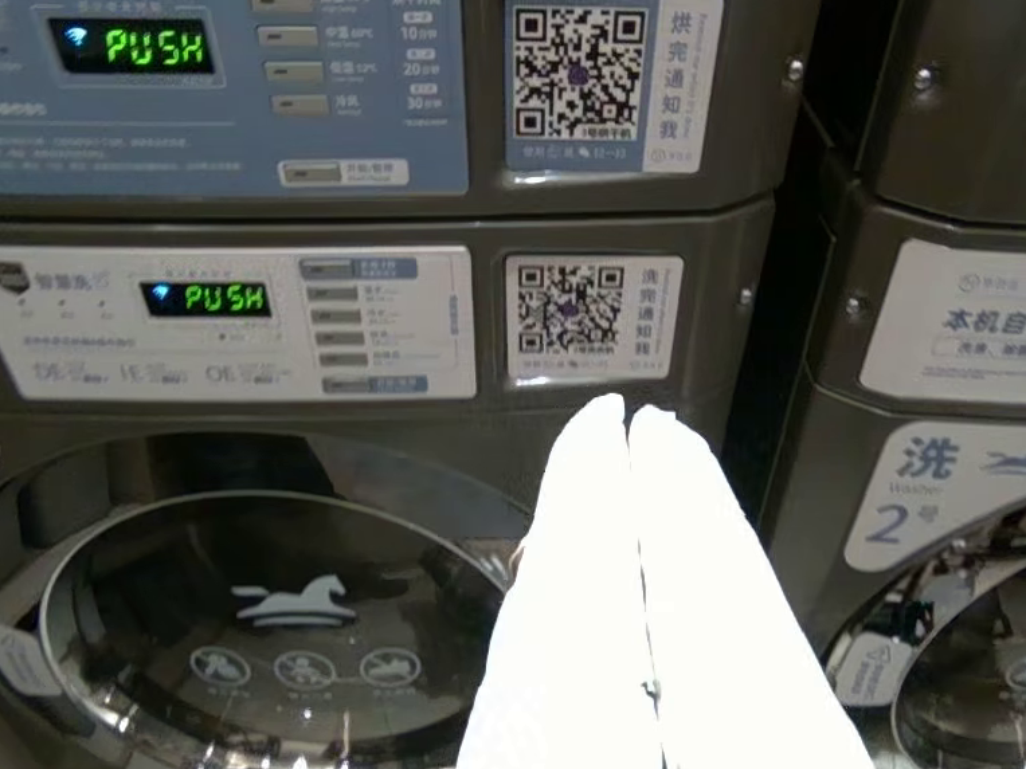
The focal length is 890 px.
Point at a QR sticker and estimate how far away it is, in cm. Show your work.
Location: (578, 51)
Edges: (513, 71), (643, 75)
Size in the image = √((643 − 513)² + (75 − 71)²) = 130 px
True size ≈ 6.2 cm
Depth = focal length × true size / size in the image = 890 × 6.2 / 130 = 42.4 cm
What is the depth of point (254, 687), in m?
0.80
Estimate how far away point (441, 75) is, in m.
0.41
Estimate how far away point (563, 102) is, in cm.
42.7
